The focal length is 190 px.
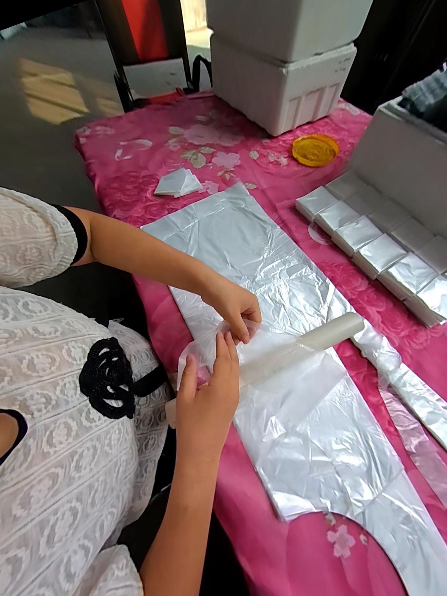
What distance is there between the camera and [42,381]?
183mm

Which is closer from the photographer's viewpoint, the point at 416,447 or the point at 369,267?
the point at 416,447

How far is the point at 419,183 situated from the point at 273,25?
1.888ft

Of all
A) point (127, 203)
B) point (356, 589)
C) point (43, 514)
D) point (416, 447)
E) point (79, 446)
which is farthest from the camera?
point (127, 203)

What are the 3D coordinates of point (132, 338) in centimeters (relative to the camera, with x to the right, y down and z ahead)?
(-18.4, 8.1, 38.2)

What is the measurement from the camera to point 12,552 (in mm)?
124

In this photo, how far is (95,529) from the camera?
17.3 cm

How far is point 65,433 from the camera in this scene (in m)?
0.182

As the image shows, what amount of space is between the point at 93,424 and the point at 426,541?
17.47 inches

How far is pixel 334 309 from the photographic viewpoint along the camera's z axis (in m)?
0.382

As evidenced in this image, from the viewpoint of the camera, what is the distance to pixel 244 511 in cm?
26.5

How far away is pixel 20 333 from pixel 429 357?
0.584m

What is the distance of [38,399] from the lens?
0.569ft

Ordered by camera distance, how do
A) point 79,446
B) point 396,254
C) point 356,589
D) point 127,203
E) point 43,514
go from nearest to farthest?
point 43,514
point 79,446
point 356,589
point 396,254
point 127,203

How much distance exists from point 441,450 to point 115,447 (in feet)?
1.501

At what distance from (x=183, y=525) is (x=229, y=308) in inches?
8.81

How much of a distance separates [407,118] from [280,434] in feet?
2.063

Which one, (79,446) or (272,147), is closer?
(79,446)

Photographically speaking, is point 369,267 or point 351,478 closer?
point 351,478

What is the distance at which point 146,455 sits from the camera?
30.2cm

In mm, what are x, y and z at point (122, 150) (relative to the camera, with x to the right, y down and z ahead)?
(-339, -499, 639)

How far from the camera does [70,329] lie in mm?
218

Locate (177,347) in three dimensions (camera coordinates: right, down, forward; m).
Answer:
(-0.088, 0.093, 0.360)
